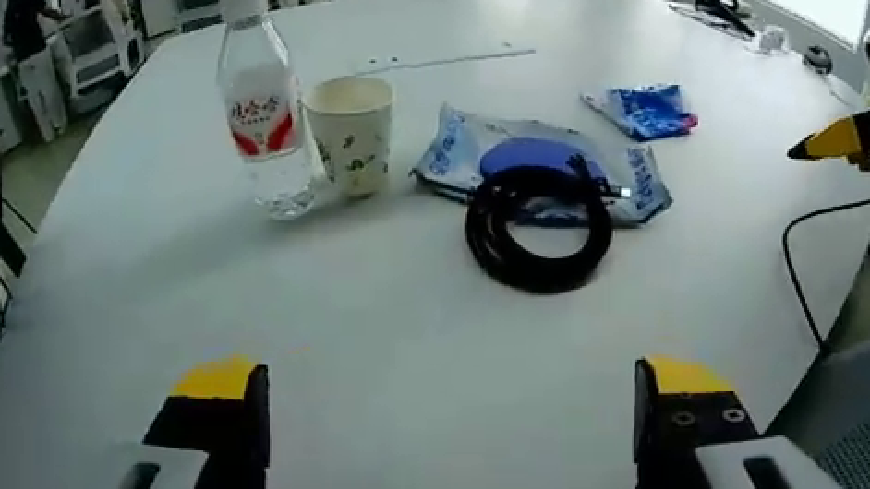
> If I tell a helper to swap the paper cup with the round blue disc, in which direction would they carry the round blue disc across the image, right or left?
(A) right (B) left
(B)
> From which side of the photo should a sideways-moving cover start so that the paper cup stays visible longer than the round blue disc, left or right?
(A) left (B) right
(B)
